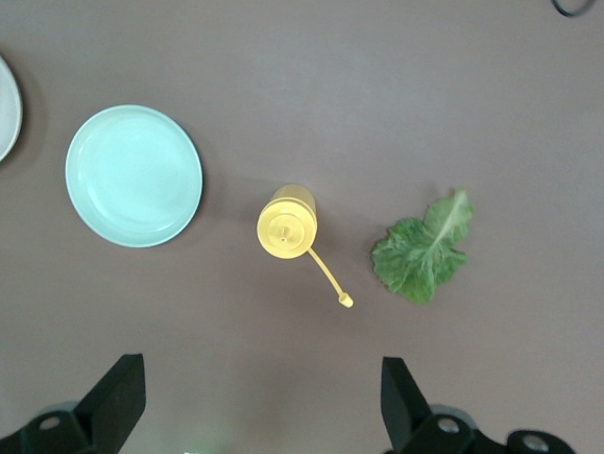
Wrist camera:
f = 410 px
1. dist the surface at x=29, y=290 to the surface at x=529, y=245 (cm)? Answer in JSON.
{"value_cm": 76.0}
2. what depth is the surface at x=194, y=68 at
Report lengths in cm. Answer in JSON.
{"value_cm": 55.0}
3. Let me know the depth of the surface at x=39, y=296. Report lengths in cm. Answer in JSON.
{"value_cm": 63.1}
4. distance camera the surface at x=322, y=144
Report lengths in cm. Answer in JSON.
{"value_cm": 56.1}
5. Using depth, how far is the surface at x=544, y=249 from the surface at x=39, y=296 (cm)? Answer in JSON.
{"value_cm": 76.7}
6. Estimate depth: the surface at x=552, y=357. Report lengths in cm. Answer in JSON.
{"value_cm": 60.6}
